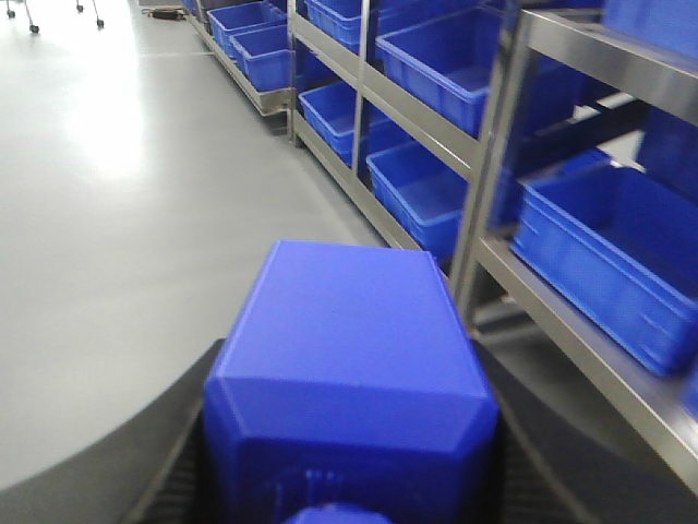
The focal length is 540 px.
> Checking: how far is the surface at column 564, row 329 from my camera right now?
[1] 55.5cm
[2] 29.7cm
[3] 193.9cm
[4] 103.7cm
4
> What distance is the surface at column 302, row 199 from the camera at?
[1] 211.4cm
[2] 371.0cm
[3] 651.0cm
1
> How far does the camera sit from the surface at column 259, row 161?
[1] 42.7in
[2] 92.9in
2
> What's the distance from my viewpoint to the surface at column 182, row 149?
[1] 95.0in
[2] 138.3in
1
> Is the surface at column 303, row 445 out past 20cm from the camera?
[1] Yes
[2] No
2
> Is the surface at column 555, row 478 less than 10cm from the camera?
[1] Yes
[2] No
1
